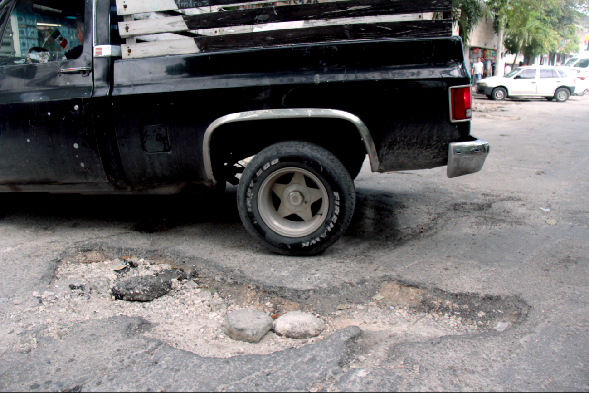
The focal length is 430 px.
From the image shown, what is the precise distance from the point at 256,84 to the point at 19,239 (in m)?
2.29

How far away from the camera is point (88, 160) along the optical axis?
316cm

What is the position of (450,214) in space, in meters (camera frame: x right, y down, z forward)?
(1.44, 0.17, 3.95)

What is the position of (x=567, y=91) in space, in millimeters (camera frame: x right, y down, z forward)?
(11523, -4412, 18062)

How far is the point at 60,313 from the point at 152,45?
1.85 meters

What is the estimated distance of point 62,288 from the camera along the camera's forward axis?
262 centimetres

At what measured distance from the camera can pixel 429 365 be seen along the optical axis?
1919 mm

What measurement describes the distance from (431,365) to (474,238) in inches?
68.5

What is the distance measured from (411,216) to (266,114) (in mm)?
1790

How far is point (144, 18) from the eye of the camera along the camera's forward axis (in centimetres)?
313

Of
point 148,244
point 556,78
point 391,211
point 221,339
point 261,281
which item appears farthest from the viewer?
point 556,78

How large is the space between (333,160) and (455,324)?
50.1 inches

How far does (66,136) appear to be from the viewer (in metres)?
3.13

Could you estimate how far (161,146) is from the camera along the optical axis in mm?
3061

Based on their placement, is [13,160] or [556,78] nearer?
[13,160]

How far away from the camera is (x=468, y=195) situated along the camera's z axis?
4.52 m

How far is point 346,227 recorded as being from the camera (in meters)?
2.97

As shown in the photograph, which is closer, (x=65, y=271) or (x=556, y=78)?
(x=65, y=271)

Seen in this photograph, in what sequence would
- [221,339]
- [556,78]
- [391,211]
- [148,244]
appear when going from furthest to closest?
[556,78] → [391,211] → [148,244] → [221,339]

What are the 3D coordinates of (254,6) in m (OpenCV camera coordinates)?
(-0.35, -1.63, 3.66)

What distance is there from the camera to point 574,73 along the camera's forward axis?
18000 mm

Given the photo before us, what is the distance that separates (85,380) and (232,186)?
3460mm
